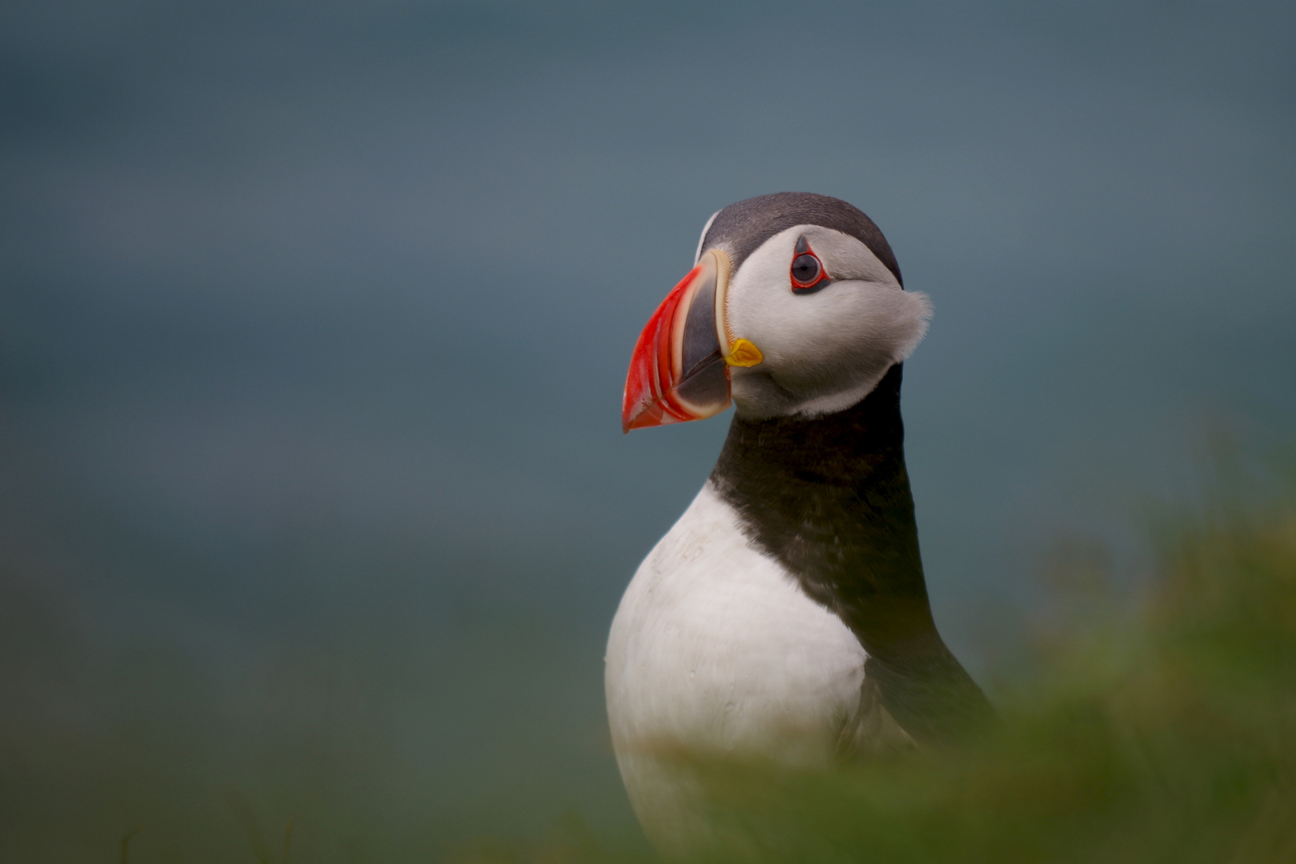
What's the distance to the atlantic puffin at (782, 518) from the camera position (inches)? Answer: 14.3
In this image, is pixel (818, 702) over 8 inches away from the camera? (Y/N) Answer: Y
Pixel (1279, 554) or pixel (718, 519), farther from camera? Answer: pixel (718, 519)
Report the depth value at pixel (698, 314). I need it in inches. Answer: 13.8
